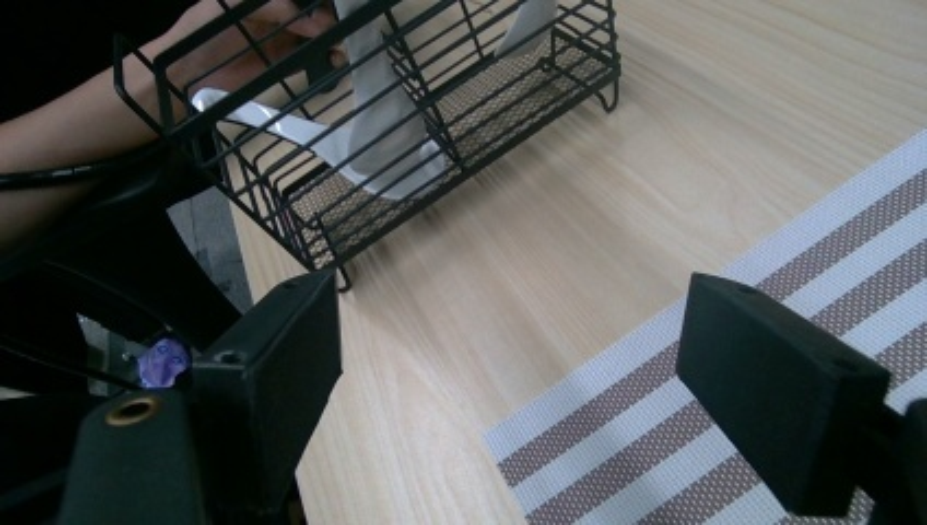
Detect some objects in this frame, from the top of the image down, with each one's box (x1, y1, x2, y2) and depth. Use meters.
1. black wire dish rack: [116, 0, 621, 278]; 0.236 m
2. white plastic utensil: [192, 88, 446, 201]; 0.242 m
3. striped placemat: [485, 129, 927, 525]; 0.188 m

